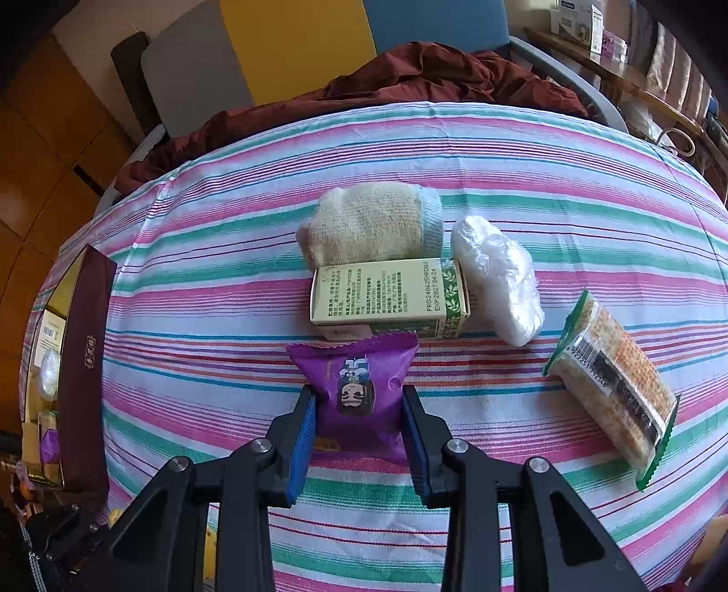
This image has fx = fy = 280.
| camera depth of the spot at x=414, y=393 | 10.5 cm |
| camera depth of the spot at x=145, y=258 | 23.5 cm |
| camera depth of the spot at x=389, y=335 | 11.3 cm |
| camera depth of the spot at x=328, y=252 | 13.7 cm |
